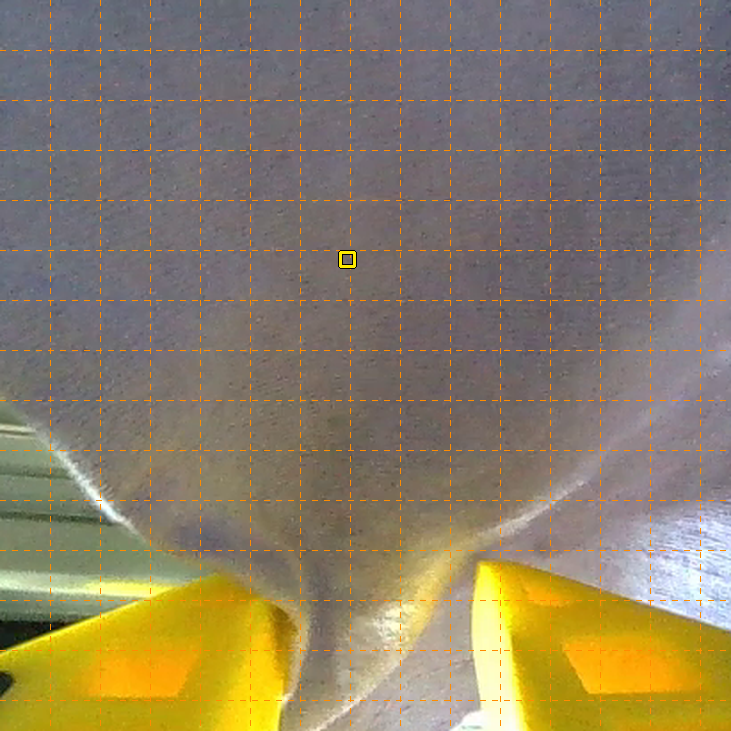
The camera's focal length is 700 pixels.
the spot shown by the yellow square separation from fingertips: 52 mm
